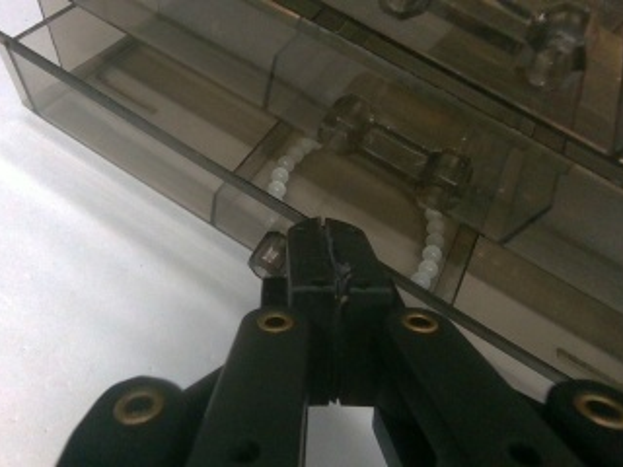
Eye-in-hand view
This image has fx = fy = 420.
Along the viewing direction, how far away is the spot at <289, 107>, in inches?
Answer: 4.3 in.
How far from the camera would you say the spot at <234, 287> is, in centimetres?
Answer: 12.9 cm.
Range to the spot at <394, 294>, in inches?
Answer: 3.1 in.
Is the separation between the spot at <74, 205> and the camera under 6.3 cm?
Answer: No.
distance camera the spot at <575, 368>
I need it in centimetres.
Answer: 14.1 cm.
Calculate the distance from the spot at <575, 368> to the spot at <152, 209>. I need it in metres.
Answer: 0.145 m.
